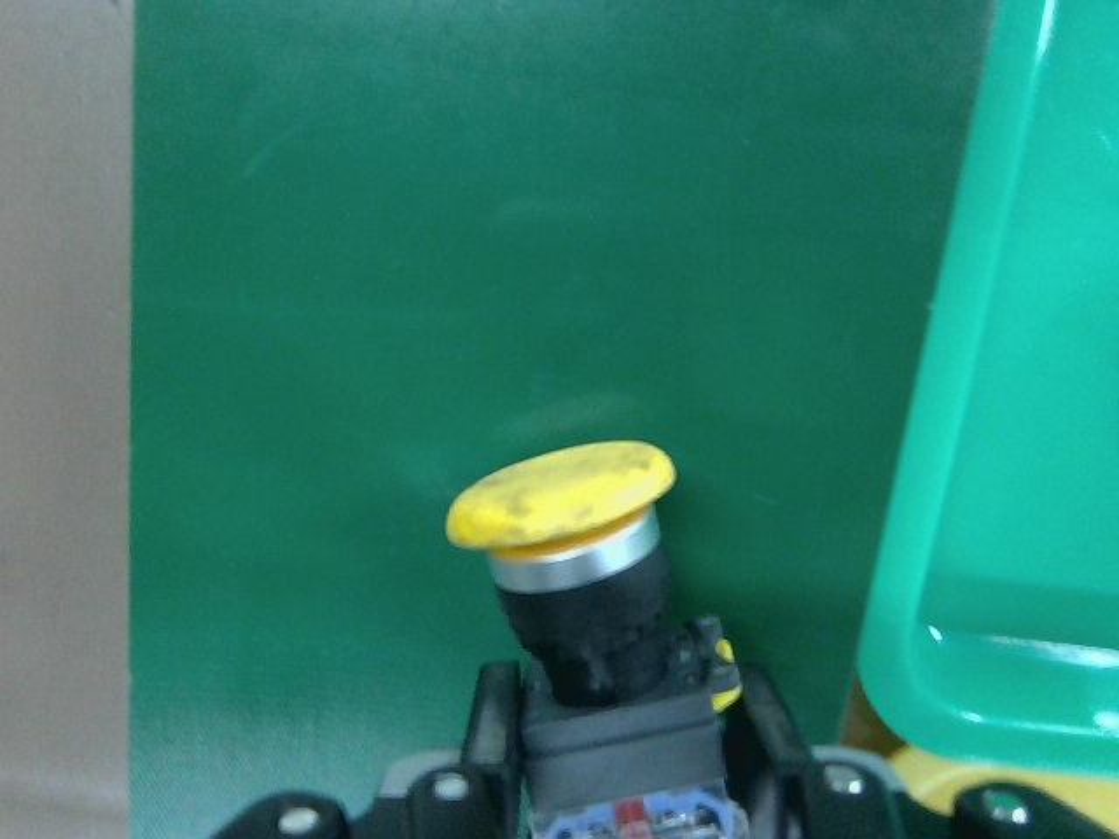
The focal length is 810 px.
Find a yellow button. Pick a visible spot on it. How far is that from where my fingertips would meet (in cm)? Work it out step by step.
Where the fingertips would meet: at (624, 718), depth ≈ 16.0 cm
Yellow button: at (556, 497), depth ≈ 13.7 cm
Ahead = object depth − fingertip depth = 13.7 − 16.0 = -2.3 cm
Right of the fingertips ≈ -1.3 cm
Down from the fingertips ≈ -4.6 cm
Total distance = √(ahead² + right² + down²) = √((-2.3)² + (-1.3)² + (-4.6)²) = 5.3 cm
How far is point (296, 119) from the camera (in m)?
0.141
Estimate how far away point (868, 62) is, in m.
0.138
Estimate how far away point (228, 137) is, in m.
0.142
